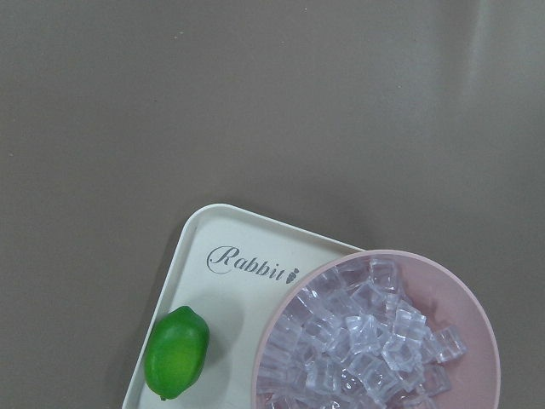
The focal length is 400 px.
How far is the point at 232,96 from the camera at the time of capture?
0.376m

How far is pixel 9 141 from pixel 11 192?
43 millimetres

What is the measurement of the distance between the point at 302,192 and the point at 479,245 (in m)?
0.205

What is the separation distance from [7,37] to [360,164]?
13.34 inches

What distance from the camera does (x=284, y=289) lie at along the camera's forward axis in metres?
0.377

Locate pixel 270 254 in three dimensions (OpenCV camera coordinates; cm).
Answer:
(-0.2, 4.5, 37.5)

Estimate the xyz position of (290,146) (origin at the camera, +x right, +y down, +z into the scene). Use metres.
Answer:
(0.017, -0.058, 0.386)

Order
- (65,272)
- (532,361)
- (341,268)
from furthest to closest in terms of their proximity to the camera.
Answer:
(532,361) → (65,272) → (341,268)

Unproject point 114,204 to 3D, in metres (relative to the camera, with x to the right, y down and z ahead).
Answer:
(-0.140, -0.002, 0.349)

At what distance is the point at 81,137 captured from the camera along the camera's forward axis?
0.346 metres

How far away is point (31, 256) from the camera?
0.333m

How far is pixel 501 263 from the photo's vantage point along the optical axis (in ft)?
1.410

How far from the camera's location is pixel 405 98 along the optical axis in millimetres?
415

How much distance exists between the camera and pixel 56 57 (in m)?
0.344

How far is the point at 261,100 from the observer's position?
1.253ft

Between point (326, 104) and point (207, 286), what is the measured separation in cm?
21.1

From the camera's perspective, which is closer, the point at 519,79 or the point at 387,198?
the point at 387,198

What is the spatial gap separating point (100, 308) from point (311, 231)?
0.202 metres

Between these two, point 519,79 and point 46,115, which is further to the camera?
point 519,79

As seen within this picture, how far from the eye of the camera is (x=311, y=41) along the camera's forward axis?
1.296 feet

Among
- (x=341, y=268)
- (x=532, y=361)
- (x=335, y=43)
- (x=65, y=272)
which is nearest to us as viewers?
(x=341, y=268)

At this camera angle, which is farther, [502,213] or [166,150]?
[502,213]

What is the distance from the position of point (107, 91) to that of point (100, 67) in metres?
0.022
